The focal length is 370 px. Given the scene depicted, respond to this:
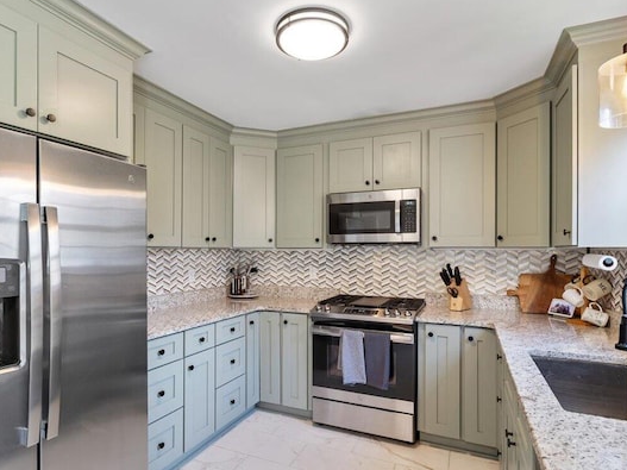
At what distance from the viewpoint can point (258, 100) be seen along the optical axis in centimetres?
262

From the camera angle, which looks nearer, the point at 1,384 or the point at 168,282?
the point at 1,384

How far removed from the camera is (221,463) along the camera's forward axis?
228cm

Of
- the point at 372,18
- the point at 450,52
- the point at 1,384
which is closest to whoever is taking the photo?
the point at 1,384

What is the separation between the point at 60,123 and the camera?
1.49 m

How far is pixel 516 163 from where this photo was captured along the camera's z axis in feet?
8.25

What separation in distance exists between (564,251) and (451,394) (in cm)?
132

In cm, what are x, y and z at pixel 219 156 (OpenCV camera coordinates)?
(-79, -66, 305)

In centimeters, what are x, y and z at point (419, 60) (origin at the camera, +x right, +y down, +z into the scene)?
(58, -97, 207)

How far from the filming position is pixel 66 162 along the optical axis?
1384 millimetres

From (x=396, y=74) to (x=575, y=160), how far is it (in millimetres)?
1056

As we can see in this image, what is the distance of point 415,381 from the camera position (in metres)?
2.54

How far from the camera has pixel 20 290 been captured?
1.21 metres

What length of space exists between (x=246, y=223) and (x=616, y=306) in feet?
8.51

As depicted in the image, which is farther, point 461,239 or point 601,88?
point 461,239

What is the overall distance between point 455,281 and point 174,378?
2.09 meters

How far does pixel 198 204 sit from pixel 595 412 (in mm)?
2535

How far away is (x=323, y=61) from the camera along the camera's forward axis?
80.9 inches

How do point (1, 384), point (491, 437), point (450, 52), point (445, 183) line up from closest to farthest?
point (1, 384), point (450, 52), point (491, 437), point (445, 183)

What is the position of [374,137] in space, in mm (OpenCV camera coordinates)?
(488, -791, 3010)

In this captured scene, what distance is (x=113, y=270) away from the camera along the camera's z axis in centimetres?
156

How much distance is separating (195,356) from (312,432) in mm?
1072

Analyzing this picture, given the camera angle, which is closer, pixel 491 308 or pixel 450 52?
pixel 450 52
